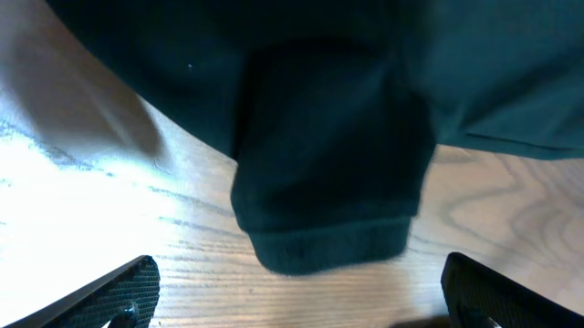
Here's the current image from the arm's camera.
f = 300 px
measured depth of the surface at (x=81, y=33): 8 centimetres
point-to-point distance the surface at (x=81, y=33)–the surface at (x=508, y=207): 37 centimetres
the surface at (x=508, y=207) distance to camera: 30 centimetres
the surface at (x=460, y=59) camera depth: 15 centimetres
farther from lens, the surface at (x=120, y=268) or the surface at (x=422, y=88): The surface at (x=422, y=88)
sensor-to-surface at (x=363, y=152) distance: 11 centimetres
